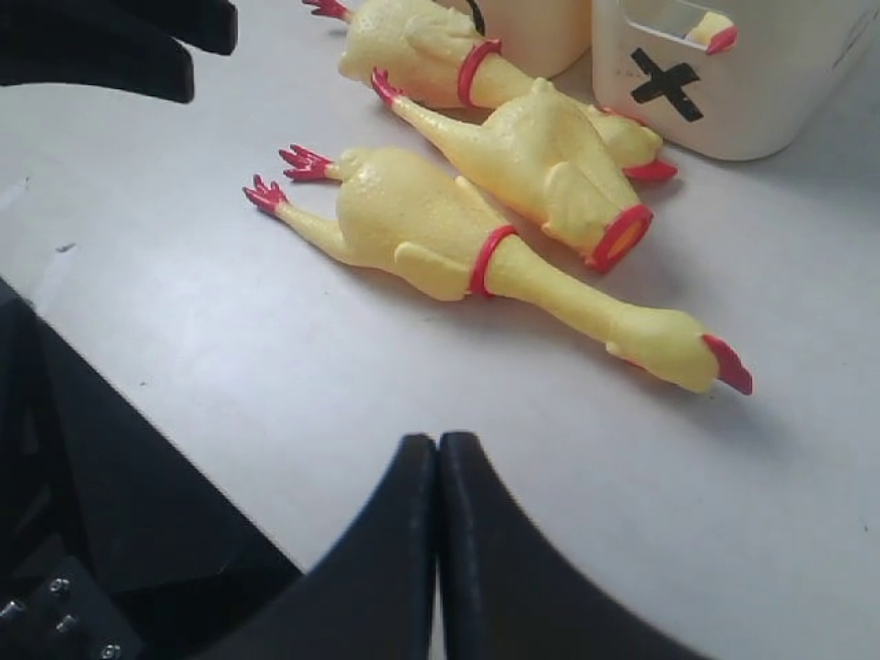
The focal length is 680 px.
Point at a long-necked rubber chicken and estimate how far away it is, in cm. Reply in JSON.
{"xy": [542, 158], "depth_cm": 41.0}
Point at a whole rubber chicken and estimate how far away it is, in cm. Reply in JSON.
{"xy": [414, 223], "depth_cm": 41.1}
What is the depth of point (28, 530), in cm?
53.0
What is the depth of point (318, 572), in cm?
7.5
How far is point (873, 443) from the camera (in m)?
0.361
